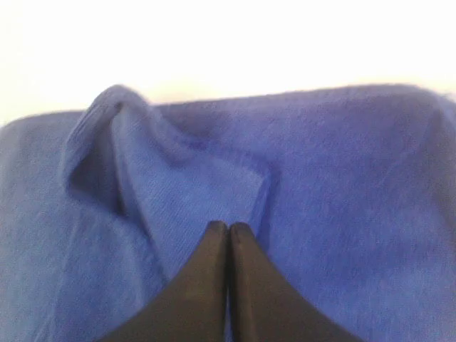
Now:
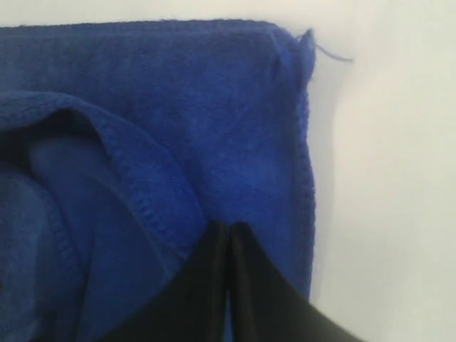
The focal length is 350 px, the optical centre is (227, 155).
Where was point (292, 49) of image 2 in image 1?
[447, 103]
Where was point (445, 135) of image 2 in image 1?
out of view
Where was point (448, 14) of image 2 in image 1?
out of view
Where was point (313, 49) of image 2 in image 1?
out of view
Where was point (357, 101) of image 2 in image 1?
out of view
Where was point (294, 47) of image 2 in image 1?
[449, 101]
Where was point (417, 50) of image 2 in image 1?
out of view
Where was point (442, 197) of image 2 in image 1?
out of view
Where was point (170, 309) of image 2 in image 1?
on the gripper
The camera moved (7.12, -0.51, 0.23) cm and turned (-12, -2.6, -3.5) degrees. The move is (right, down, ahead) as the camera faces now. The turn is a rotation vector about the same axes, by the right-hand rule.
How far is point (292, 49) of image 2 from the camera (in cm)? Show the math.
Same point in image 1: (447, 103)
Lens distortion: small
Without the rotation = (447, 103) rotated by (12, 2.6, 3.5) degrees = (488, 37)
Disparity in x = 488 − 292 = 196 px
Pixels from centre = 488 − 227 = 261 px
Depth = (focal length × move right − pixels from centre × move ahead) ÷ disparity = (350 × 7.12 − 261 × 0.23) ÷ 196 = (2492 − 60.03) ÷ 196 = 2431.97 ÷ 196 = 12.4 cm
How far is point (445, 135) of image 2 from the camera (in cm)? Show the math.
Same point in image 1: out of view, so can't triangulate
Estimated depth ≈ 10.7 cm
